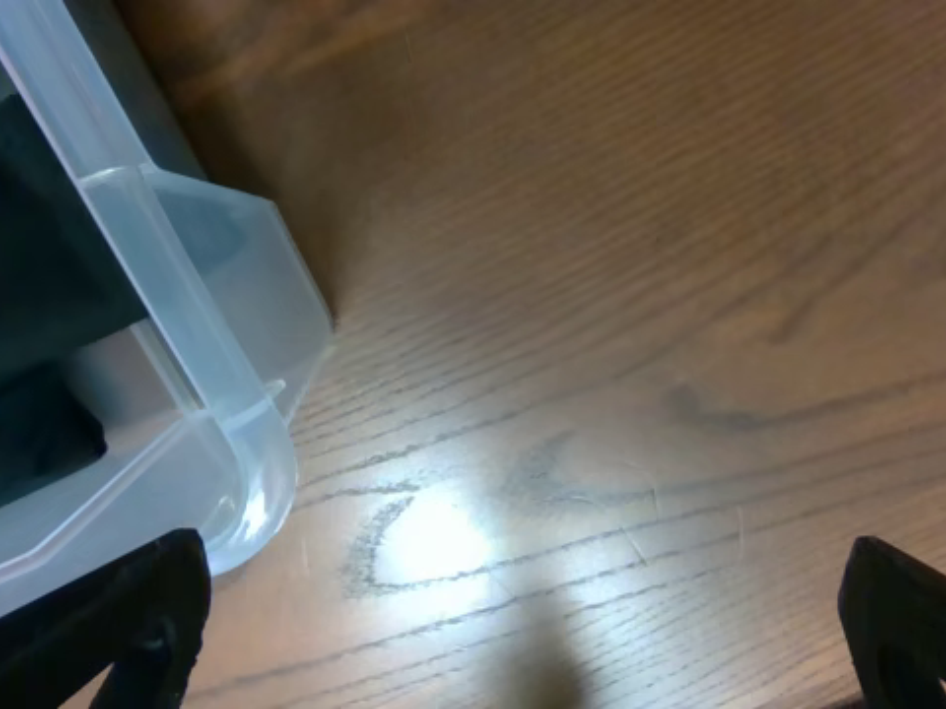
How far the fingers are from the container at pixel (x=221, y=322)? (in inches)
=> 3.6
